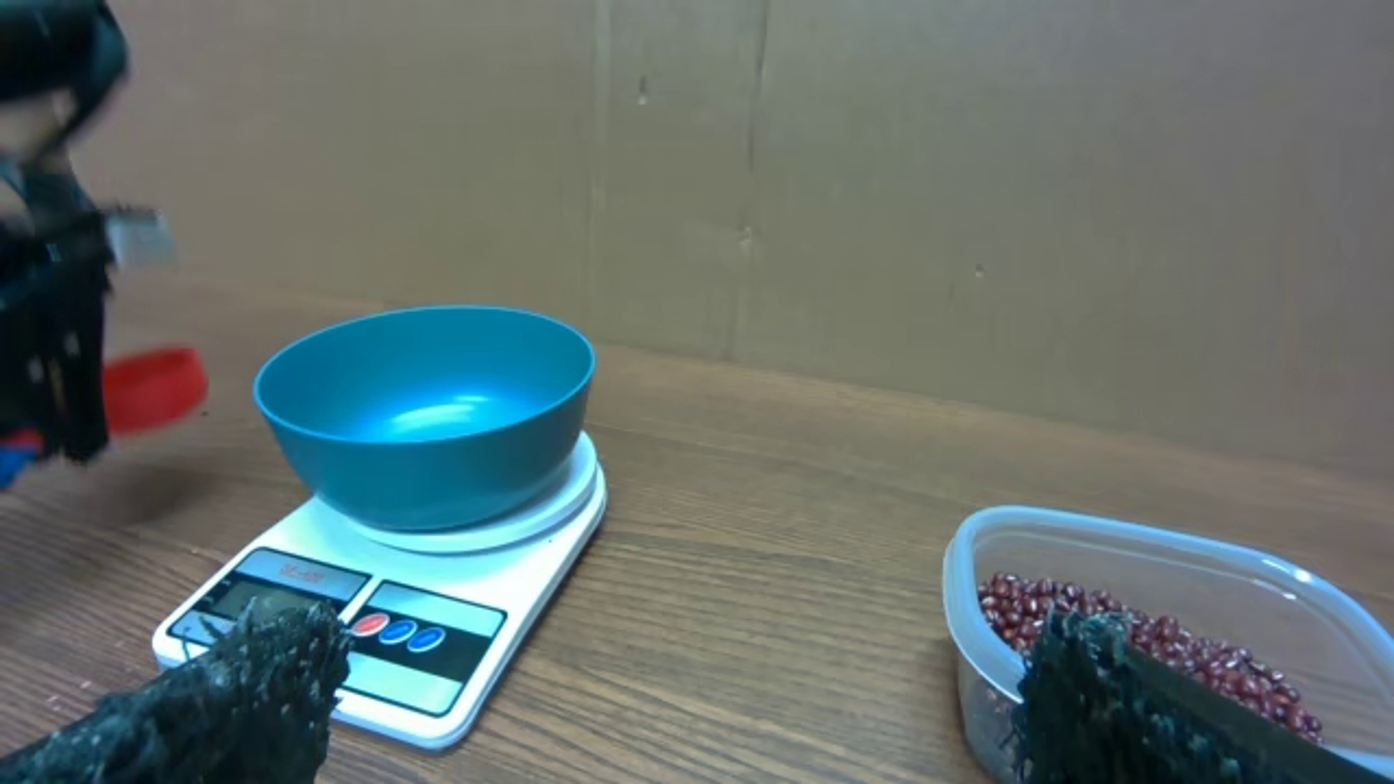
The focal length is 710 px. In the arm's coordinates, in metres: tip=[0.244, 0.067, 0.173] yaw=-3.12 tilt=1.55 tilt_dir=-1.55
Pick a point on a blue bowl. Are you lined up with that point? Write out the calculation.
Blue bowl: pixel (423, 401)
Spot straight below the gripper: below the image
Gap right in the image ≈ -0.162 m
Gap up in the image ≈ 0.326 m
Image right, in the arm's axes = (cos(yaw), sin(yaw)) = (cos(-3.12), sin(-3.12)) = (-1.000, -0.022)
Image up, in the arm's axes = (-sin(yaw), cos(yaw)) = (0.022, -1.000)
Move = gap right × image right + gap up × image up = -0.162 × (-1.000, -0.022) + 0.326 × (0.022, -1.000) = (0.169, -0.322) m
Goal = tip + move = (0.244, 0.067) + (0.169, -0.322) = (0.413, -0.255) m
Distance to move = √(0.169² + (-0.322)²) = 0.364 m
Lined up (within 0.02 m)? 0.364 ≥ 0.02, so no
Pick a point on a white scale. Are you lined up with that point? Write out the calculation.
White scale: pixel (438, 595)
Spot straight below the gripper: below the image
Gap right in the image ≈ -0.110 m
Gap up in the image ≈ 0.184 m
Image right, in the arm's axes = (cos(yaw), sin(yaw)) = (cos(-3.12), sin(-3.12)) = (-1.000, -0.022)
Image up, in the arm's axes = (-sin(yaw), cos(yaw)) = (0.022, -1.000)
Move = gap right × image right + gap up × image up = -0.110 × (-1.000, -0.022) + 0.184 × (0.022, -1.000) = (0.114, -0.182) m
Goal = tip + move = (0.244, 0.067) + (0.114, -0.182) = (0.358, -0.115) m
Distance to move = √(0.114² + (-0.182)²) = 0.215 m
Lined up (within 0.02 m)? 0.215 ≥ 0.02, so no
